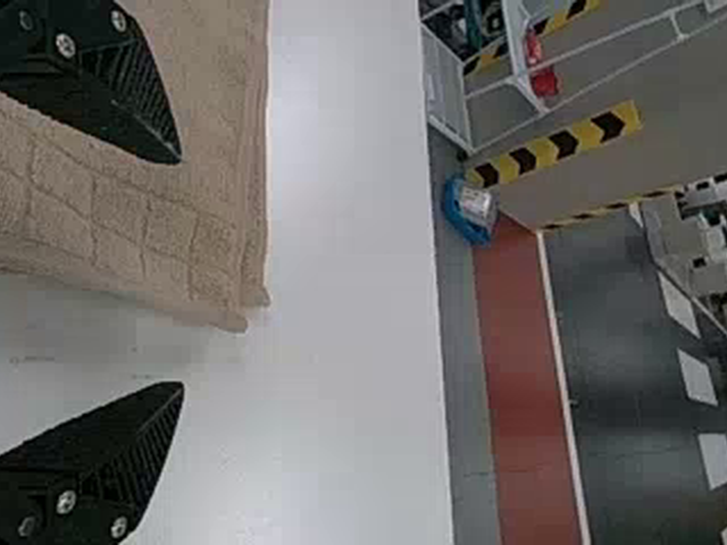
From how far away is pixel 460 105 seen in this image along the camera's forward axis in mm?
2442

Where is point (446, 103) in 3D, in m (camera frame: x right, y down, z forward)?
(0.396, -0.809, 2.343)

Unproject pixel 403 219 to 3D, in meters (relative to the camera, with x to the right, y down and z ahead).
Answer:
(0.038, -0.051, 0.468)

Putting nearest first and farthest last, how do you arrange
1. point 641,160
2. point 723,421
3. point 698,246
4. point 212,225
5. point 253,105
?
point 212,225 → point 253,105 → point 641,160 → point 698,246 → point 723,421

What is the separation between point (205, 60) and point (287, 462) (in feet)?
0.852

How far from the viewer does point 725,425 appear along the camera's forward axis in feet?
22.666

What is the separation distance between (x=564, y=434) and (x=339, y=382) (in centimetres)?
271.9

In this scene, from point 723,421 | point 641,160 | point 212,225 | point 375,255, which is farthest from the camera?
point 723,421

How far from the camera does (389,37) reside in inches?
21.20

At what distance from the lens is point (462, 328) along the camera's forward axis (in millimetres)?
2147

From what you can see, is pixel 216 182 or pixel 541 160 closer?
pixel 216 182

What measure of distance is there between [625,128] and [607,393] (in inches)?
84.08

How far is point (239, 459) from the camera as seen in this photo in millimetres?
283

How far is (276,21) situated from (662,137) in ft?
7.129

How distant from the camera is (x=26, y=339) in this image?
0.221m

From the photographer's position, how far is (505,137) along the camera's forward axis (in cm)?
229.1

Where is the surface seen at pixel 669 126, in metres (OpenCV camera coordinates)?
(1.257, -0.604, 1.993)

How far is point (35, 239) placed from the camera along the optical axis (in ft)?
0.728

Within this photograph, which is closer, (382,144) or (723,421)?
(382,144)

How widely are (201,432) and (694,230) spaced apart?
687.8 centimetres

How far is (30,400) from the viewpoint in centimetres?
21.7

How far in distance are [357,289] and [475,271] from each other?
6.715ft
